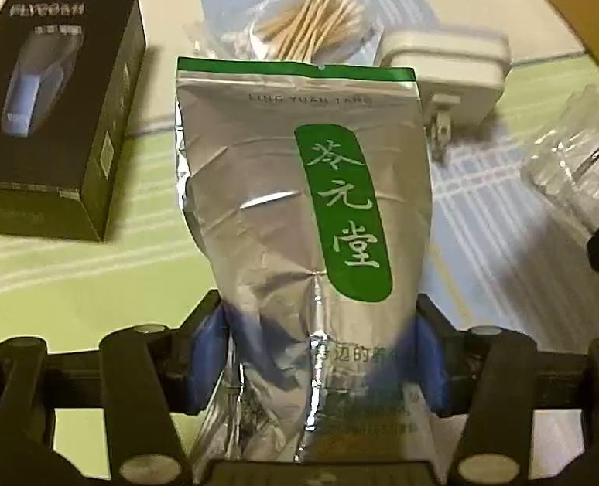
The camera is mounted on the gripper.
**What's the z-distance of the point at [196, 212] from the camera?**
around 15.2 centimetres

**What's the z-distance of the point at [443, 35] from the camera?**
around 24.7 centimetres

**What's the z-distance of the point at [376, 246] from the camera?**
around 13.9 centimetres

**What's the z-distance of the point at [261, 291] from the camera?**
around 13.5 centimetres

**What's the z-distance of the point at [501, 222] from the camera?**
around 27.0 centimetres

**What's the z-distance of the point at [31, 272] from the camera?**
around 24.3 centimetres

